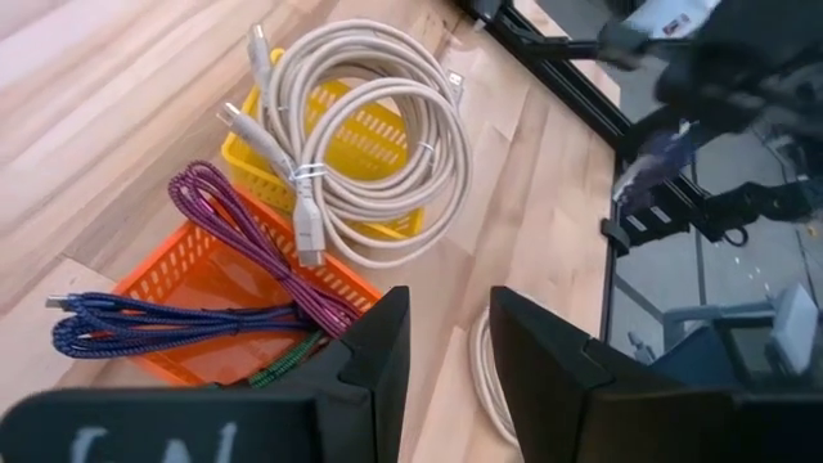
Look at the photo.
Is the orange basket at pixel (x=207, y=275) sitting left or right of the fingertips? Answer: left
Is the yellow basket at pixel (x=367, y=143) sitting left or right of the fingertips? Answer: left
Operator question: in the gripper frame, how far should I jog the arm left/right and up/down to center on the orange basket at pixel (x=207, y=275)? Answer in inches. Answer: left 6.1 inches, then down 2.7 inches
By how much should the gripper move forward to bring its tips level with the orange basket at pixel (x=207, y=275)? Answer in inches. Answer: 6.5 inches
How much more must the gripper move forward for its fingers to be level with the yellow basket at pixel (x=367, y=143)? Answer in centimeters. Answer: 29.4 centimeters
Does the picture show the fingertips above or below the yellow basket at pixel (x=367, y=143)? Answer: below
